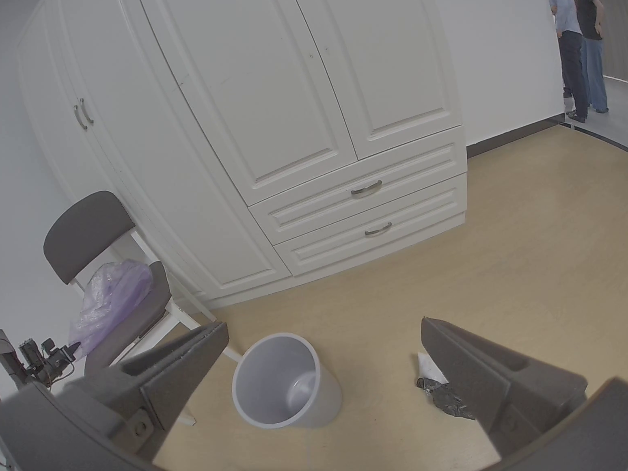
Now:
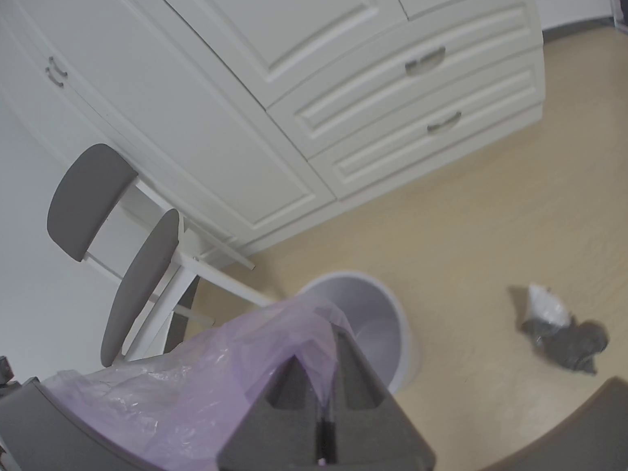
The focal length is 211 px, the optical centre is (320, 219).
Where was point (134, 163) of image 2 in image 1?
[133, 215]
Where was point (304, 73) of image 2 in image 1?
[280, 188]
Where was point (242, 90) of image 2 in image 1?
[234, 190]
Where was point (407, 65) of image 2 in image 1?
[352, 192]
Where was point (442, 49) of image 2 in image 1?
[380, 182]
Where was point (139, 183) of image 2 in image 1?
[134, 233]
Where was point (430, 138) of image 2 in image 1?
[367, 239]
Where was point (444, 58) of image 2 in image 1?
[381, 187]
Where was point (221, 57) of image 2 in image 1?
[223, 164]
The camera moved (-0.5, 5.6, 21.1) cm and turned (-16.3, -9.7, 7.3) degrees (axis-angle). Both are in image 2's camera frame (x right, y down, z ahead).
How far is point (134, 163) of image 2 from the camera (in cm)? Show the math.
Match in image 1: (133, 215)
Lens distortion: too large to triangulate
Depth ≈ 55.3 cm
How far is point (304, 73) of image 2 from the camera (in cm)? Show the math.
Match in image 1: (280, 188)
Lens distortion: too large to triangulate
Depth ≈ 42.5 cm
